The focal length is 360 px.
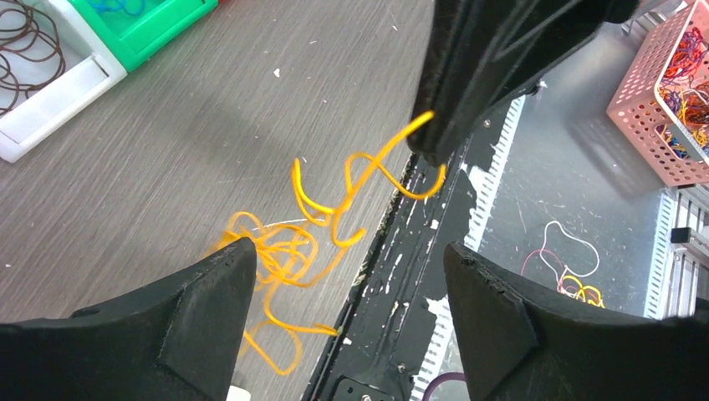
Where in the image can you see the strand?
[376,160]

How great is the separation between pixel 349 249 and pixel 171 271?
183mm

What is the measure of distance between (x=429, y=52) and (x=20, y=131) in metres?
0.340

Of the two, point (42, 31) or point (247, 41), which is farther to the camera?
point (247, 41)

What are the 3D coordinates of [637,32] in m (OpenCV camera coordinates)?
(0.565, -0.339, 0.714)

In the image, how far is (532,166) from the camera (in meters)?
0.541

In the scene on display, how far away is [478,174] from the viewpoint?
50.0 cm

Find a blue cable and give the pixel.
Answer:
[117,7]

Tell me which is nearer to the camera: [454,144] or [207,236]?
[454,144]

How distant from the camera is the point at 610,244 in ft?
1.891

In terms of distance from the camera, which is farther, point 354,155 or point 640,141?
point 640,141

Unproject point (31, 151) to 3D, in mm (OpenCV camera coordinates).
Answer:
(-287, -45, 318)

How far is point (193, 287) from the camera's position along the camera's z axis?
9.3 cm

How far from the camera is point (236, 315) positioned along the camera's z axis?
0.404 feet

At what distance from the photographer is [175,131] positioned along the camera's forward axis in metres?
0.365

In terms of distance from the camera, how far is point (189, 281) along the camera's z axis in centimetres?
9.6

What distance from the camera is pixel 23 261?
0.303m

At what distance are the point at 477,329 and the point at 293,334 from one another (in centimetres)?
30.4

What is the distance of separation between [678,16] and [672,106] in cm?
19.6

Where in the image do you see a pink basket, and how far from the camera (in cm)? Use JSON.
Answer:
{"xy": [644, 100], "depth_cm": 56.7}
